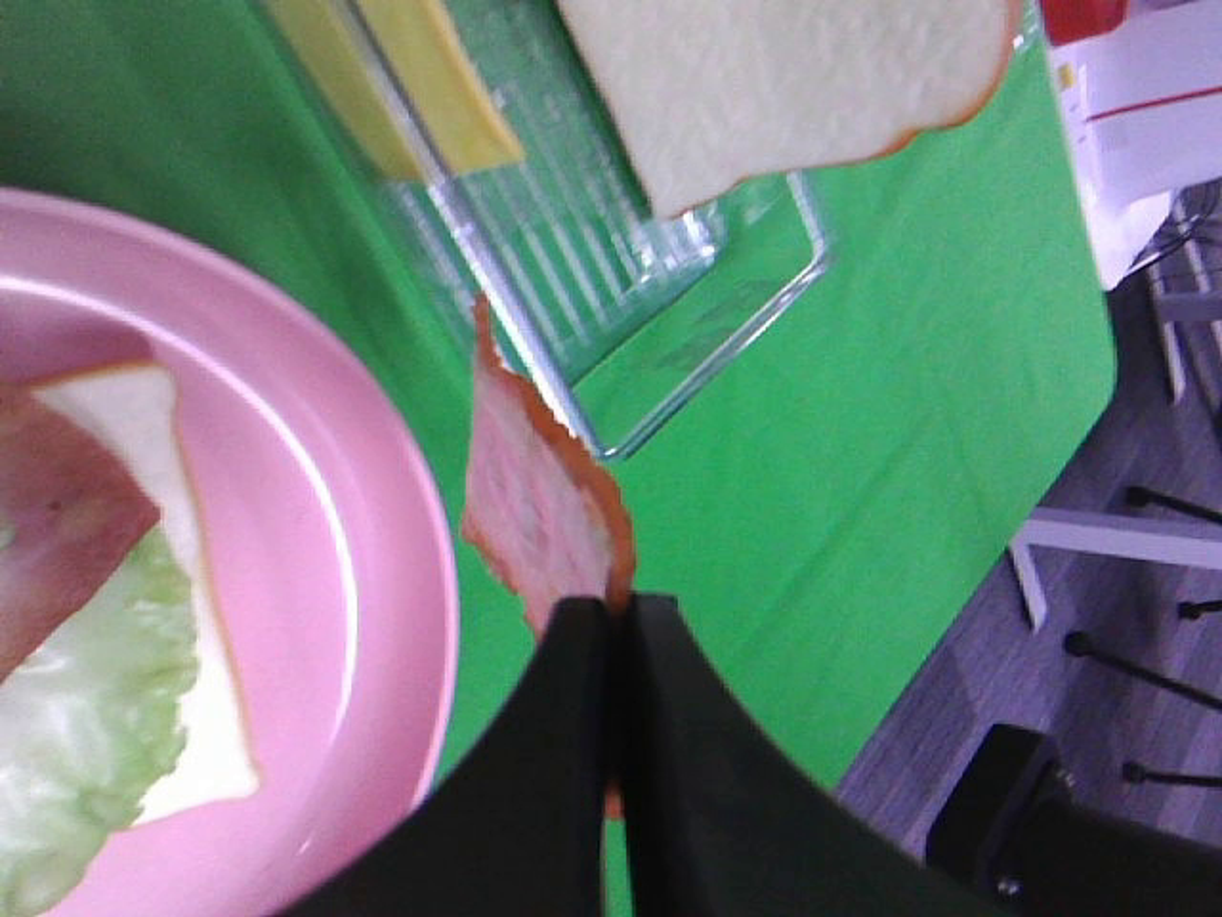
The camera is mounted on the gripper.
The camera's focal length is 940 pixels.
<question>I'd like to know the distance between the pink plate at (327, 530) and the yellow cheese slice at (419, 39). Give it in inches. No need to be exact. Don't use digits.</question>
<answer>five inches</answer>
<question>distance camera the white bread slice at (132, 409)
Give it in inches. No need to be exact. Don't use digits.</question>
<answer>eight inches</answer>
